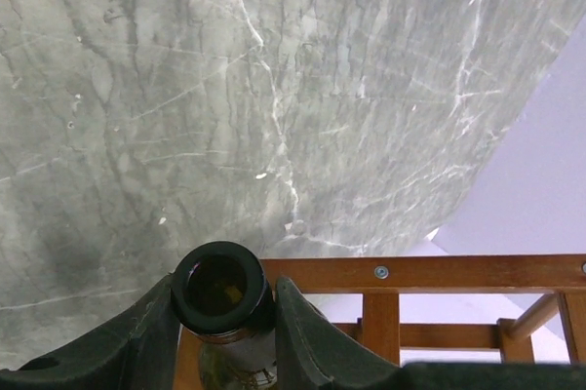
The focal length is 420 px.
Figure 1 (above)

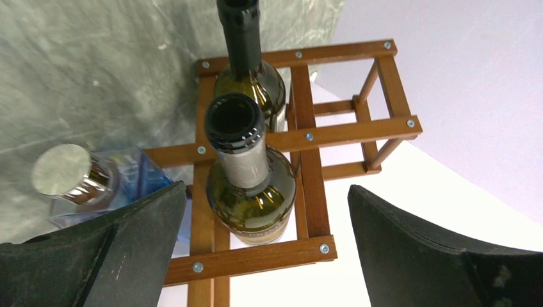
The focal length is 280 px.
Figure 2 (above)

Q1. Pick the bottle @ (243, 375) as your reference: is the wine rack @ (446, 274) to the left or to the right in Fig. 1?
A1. Right

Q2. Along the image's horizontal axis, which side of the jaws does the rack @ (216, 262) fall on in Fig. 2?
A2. Left

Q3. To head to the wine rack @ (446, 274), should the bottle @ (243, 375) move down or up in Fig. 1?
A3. Up

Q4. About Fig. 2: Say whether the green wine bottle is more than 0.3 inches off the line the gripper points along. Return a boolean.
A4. True

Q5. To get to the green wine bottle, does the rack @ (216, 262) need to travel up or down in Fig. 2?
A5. Up

